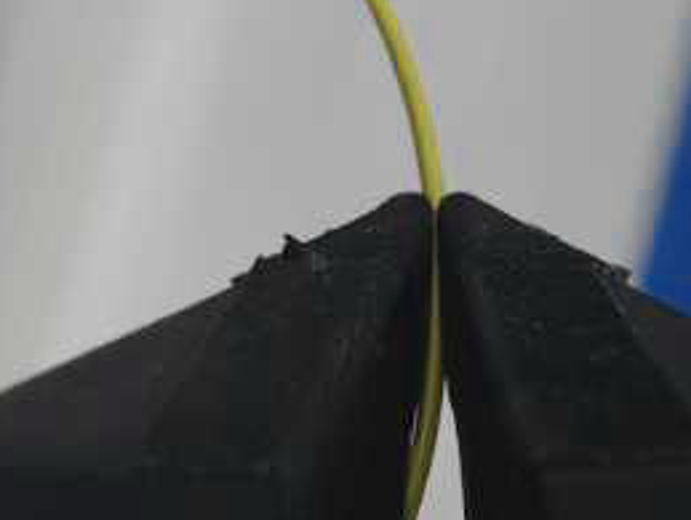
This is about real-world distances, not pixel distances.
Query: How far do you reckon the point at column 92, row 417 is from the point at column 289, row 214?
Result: My estimate is 168 millimeters.
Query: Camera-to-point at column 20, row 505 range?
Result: Approximately 75 millimeters.
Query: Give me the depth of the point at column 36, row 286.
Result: I'd say 230 millimeters.
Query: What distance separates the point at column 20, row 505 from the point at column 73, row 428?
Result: 10 millimeters
